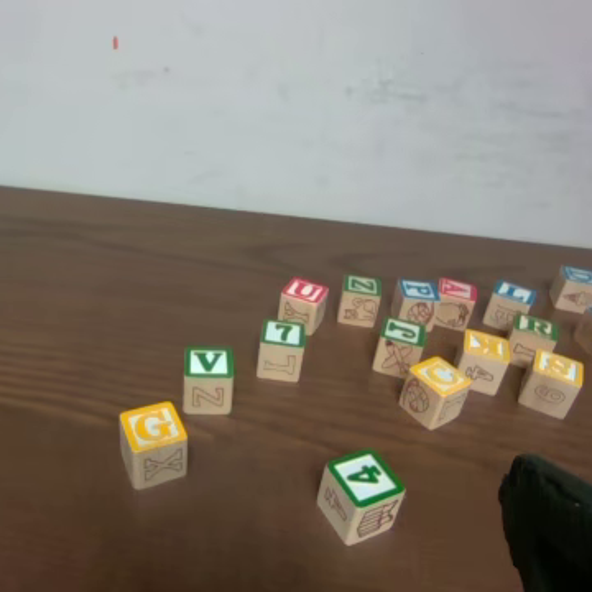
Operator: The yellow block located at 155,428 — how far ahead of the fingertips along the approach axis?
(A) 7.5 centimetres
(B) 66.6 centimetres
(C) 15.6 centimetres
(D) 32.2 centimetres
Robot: (C) 15.6 centimetres
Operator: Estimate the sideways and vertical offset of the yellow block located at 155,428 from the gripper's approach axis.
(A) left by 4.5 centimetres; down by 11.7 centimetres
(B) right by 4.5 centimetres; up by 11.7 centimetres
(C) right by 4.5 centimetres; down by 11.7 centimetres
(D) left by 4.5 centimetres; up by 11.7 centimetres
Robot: (A) left by 4.5 centimetres; down by 11.7 centimetres
